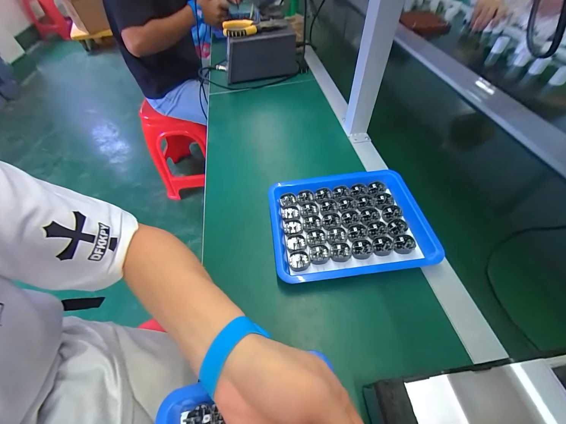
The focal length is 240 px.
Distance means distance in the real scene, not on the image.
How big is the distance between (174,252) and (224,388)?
164 millimetres

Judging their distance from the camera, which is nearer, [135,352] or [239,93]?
[135,352]

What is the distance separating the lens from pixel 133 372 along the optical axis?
0.35 meters

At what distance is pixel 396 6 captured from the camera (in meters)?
0.37

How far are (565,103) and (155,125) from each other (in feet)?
5.18

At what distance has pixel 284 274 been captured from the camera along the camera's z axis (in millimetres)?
302

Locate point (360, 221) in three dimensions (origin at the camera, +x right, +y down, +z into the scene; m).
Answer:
(0.115, 0.014, 0.360)

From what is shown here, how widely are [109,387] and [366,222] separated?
412 mm

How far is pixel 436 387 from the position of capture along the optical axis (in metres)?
0.18

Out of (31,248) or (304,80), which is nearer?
(31,248)

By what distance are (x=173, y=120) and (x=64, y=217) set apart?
1025mm

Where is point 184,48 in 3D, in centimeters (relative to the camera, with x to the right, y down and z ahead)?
(-41.0, -68.2, 100.8)

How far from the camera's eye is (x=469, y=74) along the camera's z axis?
838 millimetres

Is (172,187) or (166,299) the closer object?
(166,299)

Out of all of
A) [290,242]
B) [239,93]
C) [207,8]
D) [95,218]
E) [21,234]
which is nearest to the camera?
[21,234]

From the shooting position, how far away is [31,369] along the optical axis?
23.8 centimetres

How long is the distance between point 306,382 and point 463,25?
141.7 centimetres

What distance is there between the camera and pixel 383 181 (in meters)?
0.40

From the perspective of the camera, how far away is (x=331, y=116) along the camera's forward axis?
539mm

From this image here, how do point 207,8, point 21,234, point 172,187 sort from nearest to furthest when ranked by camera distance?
1. point 21,234
2. point 207,8
3. point 172,187

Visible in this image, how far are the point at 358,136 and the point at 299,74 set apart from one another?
31.8 cm

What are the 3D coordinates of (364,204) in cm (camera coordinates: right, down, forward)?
(12.8, -1.2, 37.8)

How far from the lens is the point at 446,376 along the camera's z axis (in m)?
0.19
